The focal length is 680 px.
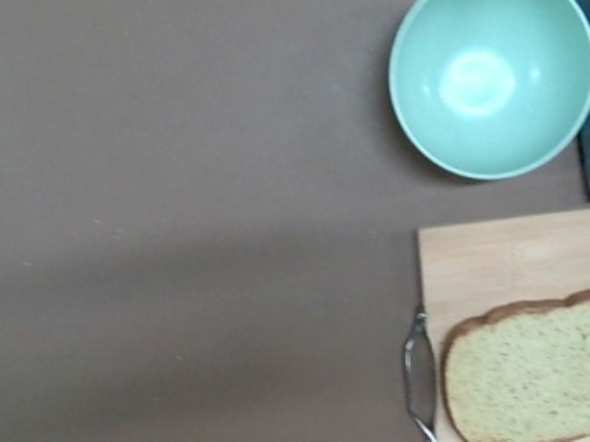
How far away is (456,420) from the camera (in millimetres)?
498

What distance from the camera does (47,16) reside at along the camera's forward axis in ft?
1.651

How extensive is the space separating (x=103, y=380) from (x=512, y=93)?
376 millimetres

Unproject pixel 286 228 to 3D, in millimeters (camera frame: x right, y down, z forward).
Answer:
(-6, 7, 510)

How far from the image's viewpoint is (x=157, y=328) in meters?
0.521

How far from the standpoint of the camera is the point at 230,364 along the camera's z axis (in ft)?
1.709

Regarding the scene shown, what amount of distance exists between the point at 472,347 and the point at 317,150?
186 mm

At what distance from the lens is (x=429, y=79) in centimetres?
48.0

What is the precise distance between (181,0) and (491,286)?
0.304 meters

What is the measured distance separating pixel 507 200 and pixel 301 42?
0.621 feet

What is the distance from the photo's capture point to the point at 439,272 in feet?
1.631

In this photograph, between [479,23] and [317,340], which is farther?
[317,340]

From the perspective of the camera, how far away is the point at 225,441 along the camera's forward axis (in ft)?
1.729

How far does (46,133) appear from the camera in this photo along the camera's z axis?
0.511 m

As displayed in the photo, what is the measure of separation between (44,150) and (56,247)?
0.073 m

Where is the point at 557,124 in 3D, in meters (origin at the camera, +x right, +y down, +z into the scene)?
(0.176, -0.064, 0.455)

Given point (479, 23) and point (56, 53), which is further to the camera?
point (56, 53)

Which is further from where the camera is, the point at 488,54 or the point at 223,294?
the point at 223,294

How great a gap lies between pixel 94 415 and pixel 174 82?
0.266 m

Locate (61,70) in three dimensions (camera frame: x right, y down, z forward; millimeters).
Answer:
(-168, -107, 506)

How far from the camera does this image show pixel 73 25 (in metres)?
0.503
